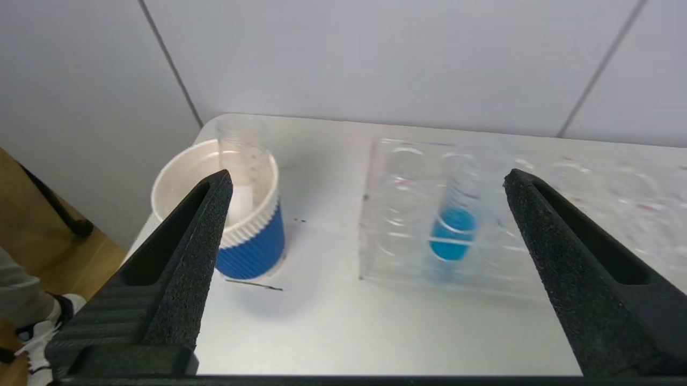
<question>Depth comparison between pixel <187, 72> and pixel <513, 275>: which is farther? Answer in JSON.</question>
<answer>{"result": "pixel <187, 72>"}</answer>
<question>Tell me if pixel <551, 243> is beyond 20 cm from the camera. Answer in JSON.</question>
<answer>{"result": false}</answer>
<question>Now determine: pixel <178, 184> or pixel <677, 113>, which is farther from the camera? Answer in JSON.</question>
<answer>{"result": "pixel <677, 113>"}</answer>
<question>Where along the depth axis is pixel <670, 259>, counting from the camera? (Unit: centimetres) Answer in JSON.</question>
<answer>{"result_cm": 28.8}</answer>
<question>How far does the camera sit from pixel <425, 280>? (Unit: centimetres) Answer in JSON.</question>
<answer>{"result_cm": 29.5}</answer>
